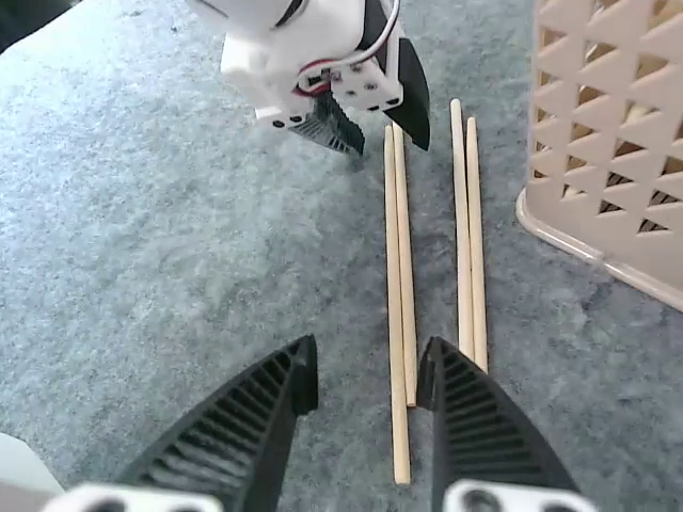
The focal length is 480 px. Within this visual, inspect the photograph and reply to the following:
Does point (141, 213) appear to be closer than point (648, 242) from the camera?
No

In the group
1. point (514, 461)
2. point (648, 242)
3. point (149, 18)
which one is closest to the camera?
point (514, 461)

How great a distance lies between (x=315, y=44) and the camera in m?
0.18

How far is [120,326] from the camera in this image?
10.34 inches

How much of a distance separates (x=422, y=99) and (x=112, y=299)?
0.652 ft

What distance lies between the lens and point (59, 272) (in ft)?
0.97

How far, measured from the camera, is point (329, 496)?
19.4cm

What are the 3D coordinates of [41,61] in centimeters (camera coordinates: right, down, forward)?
(-27.0, -17.4, 44.3)

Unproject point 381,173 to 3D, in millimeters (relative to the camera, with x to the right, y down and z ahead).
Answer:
(25, -44, 270)

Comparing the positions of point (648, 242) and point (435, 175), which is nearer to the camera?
point (648, 242)

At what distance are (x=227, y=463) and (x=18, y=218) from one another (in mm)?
325

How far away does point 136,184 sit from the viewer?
31.8 cm

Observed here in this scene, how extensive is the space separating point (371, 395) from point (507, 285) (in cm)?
7.9

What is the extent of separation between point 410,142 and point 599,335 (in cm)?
14.2

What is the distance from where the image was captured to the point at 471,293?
0.725ft

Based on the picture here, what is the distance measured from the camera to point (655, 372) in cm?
18.6

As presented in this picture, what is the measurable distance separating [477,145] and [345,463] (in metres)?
0.18

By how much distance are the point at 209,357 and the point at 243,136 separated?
0.481 ft

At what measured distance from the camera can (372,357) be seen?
0.22m

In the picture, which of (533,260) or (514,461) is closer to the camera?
(514,461)

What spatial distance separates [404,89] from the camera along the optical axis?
0.22 meters

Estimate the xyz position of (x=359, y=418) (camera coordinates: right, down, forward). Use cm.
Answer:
(0.9, 7.1, 20.6)

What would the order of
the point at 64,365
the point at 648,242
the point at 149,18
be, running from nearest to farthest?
the point at 648,242 < the point at 64,365 < the point at 149,18
